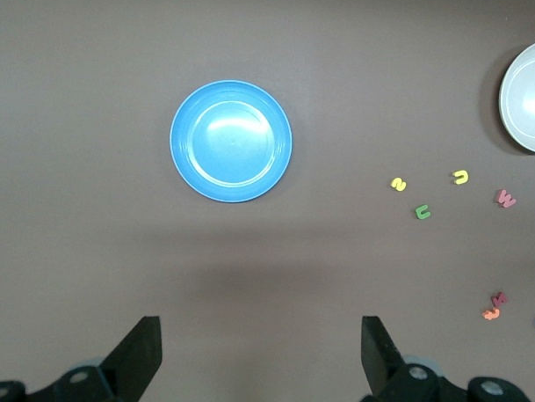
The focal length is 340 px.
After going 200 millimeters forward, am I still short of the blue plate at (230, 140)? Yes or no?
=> yes
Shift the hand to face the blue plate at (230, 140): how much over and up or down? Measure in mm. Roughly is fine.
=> left: 80 millimeters / up: 117 millimeters
